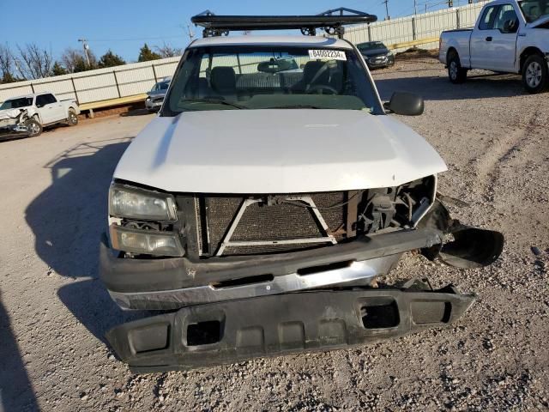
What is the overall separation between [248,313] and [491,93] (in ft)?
39.2

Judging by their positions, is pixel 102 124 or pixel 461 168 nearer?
pixel 461 168

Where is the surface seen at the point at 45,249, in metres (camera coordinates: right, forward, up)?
(-2.46, 4.94, -0.47)

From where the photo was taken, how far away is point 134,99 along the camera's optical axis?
25.0 m

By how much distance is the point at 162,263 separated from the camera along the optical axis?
246cm

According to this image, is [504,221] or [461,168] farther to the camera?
[461,168]

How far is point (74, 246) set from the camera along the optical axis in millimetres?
4852

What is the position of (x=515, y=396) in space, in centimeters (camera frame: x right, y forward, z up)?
(124, 236, -98)

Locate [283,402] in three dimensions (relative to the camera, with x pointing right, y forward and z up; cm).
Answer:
(5, 246, -106)

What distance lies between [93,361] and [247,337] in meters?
1.15

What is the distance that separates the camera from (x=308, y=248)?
8.55 ft

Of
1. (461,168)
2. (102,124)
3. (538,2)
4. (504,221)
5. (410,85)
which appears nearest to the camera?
(504,221)

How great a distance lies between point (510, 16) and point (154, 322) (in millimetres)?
12365

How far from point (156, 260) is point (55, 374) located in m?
1.10

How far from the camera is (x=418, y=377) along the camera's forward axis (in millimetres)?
2580

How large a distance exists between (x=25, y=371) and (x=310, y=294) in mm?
1911

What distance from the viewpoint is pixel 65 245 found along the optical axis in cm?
494

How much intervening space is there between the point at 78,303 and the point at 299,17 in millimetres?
3279

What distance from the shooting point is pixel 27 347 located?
318 centimetres

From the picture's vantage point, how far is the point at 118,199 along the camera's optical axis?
2.52 metres

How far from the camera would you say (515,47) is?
11258 millimetres

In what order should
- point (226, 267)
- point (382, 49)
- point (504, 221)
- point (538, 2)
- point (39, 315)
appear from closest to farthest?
point (226, 267) → point (39, 315) → point (504, 221) → point (538, 2) → point (382, 49)

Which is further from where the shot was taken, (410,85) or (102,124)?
(102,124)
